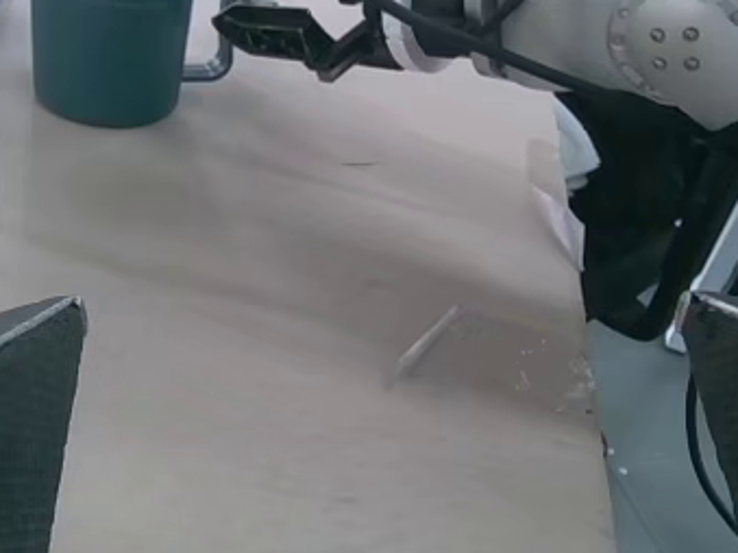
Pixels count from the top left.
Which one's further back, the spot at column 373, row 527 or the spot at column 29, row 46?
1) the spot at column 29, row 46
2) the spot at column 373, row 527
1) the spot at column 29, row 46
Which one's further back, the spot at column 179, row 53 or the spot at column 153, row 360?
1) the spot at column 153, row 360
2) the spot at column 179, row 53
2) the spot at column 179, row 53
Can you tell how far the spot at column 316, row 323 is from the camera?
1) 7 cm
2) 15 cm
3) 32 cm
3) 32 cm
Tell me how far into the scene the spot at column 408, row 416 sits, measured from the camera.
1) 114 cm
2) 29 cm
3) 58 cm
2) 29 cm
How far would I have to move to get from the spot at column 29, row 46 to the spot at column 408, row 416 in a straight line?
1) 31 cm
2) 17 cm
1) 31 cm
